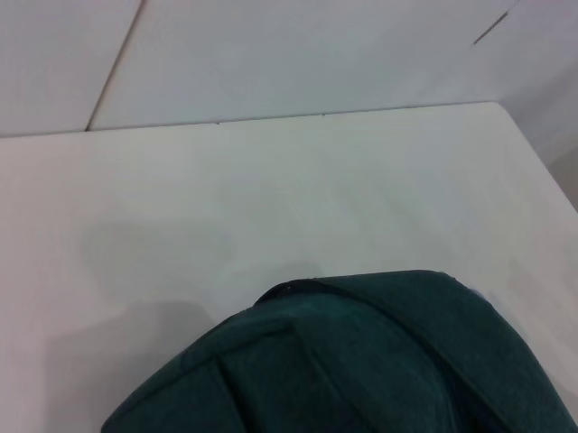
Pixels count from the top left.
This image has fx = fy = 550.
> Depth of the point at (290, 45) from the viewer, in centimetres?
Around 41.6 centimetres.
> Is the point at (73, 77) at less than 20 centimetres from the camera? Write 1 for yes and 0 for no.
0
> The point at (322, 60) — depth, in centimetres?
Around 46.0 centimetres.
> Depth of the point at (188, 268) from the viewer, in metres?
Around 0.386 metres.
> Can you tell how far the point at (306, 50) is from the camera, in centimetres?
Around 43.5 centimetres.
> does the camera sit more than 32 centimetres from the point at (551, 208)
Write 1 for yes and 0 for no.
1
